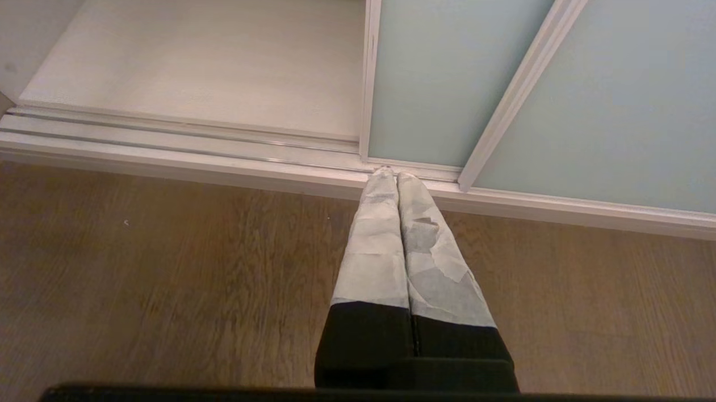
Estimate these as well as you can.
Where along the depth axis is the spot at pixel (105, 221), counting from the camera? 73.2 cm
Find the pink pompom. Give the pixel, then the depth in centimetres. I don't see a pink pompom.
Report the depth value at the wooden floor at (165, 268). 69.8 cm
